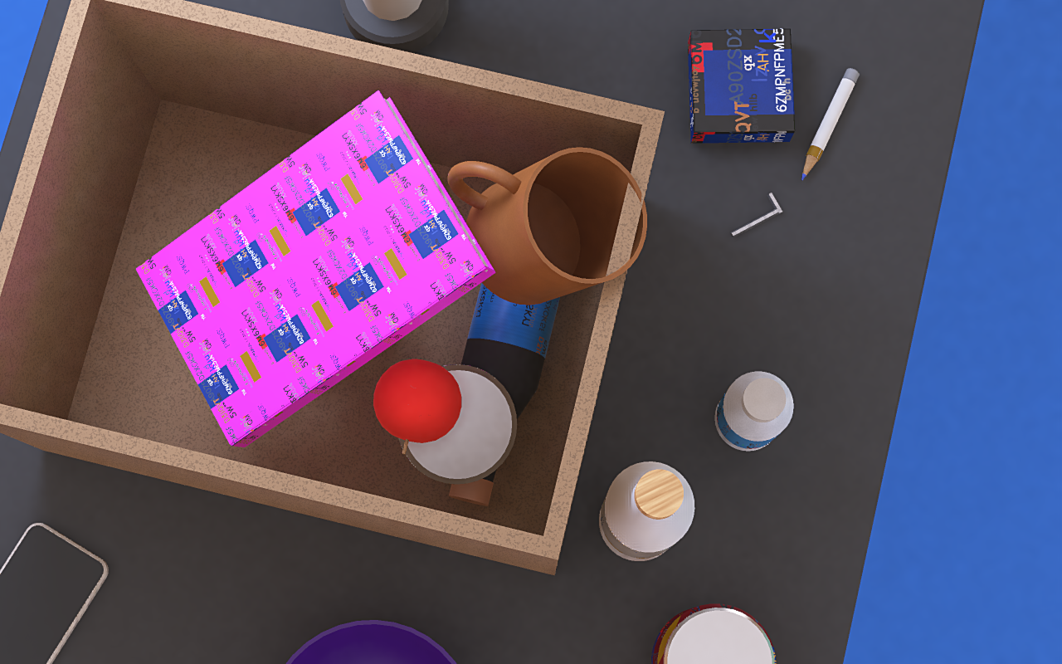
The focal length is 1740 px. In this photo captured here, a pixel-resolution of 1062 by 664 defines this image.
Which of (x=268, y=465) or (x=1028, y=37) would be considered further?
(x=1028, y=37)

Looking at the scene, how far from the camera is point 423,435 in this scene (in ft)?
3.869

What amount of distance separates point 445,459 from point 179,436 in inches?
8.89

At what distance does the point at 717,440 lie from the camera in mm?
1320

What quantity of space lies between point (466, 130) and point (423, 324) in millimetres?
168

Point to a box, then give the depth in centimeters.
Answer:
(741, 85), 133.9 centimeters

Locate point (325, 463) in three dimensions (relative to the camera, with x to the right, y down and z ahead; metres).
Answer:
(-0.155, 0.100, 1.315)

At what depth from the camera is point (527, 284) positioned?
3.729ft

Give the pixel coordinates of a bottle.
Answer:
(753,411)

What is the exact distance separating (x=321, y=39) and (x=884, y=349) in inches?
19.44

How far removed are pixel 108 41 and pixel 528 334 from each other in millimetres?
362

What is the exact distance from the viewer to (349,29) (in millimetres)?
1372

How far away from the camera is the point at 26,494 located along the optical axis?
4.314ft

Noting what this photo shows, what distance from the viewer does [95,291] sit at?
131.8 centimetres

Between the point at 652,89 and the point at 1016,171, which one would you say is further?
the point at 1016,171

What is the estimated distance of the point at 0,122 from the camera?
2250 mm

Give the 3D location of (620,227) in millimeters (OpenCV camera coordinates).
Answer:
(58, -68, 1125)

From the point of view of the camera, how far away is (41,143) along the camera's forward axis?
1137 millimetres

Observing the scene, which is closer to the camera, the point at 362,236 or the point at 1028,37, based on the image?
the point at 362,236
